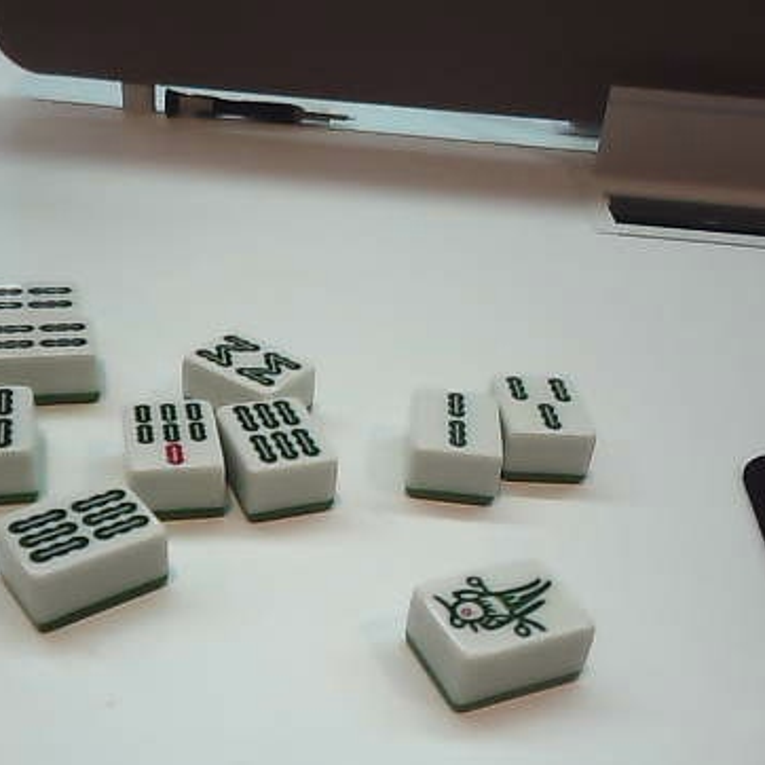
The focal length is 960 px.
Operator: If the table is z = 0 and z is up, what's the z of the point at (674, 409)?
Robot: 0 cm
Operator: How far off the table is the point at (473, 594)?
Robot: 2 cm
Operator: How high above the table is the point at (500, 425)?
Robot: 2 cm
